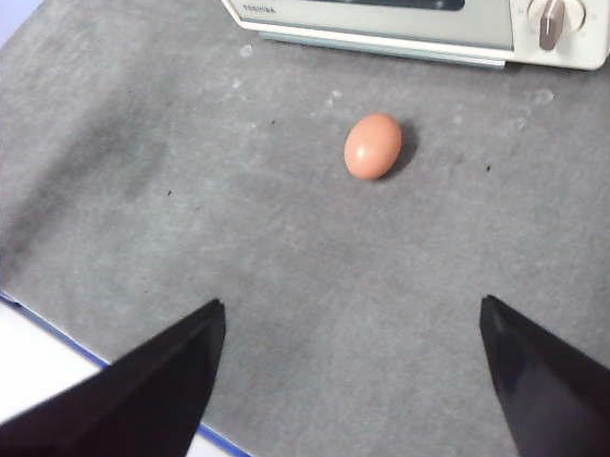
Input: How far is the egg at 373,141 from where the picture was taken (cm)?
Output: 38.5 centimetres
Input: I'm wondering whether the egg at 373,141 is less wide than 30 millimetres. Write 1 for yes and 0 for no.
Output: 0
